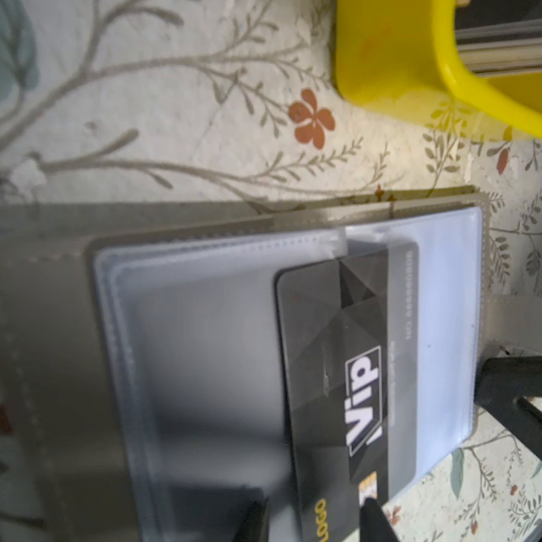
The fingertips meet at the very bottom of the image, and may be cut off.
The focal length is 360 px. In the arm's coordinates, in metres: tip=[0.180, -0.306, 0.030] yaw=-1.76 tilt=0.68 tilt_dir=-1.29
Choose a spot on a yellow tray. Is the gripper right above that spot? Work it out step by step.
Yellow tray: at (404, 75)
Where the gripper would land: (295, 509)
Error right in the image ~ 0.016 m
Error up in the image ~ 0.100 m
Image right, in the arm's axes = (cos(yaw), sin(yaw)) = (cos(-1.76), sin(-1.76)) = (-0.188, -0.982)
Image up, in the arm's axes = (-sin(yaw), cos(yaw)) = (0.982, -0.188)
Move = error right * image right + error up * image up = 0.016 * (-0.188, -0.982) + 0.100 * (0.982, -0.188) = (0.095, -0.035) m
New position = tip + move = (0.180, -0.306) + (0.095, -0.035) = (0.275, -0.341) m
Distance to move = sqrt(0.095**2 + (-0.035)**2) = 0.101 m
Lined up (within 0.02 m)? 0.101 >= 0.02, so no
